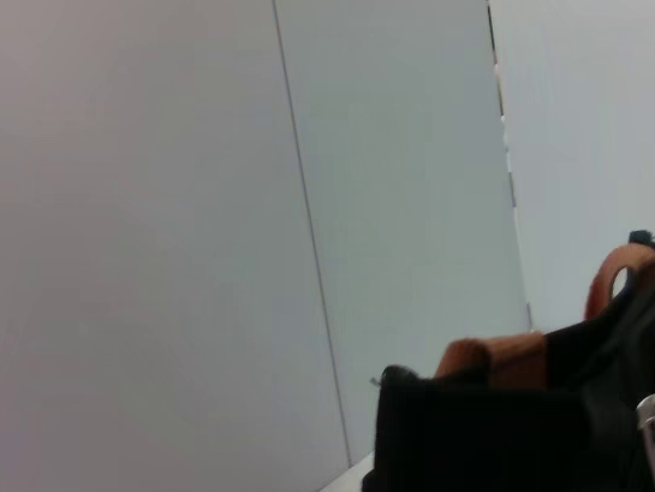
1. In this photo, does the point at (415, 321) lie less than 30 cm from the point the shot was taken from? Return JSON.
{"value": false}
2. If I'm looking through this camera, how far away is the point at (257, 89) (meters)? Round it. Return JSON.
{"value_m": 0.59}
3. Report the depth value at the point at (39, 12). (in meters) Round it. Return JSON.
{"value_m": 0.45}
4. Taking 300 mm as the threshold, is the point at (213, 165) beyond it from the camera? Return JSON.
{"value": true}
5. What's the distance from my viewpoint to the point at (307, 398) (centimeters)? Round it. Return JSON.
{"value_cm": 60}
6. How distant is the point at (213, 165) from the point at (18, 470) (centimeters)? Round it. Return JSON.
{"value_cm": 24}
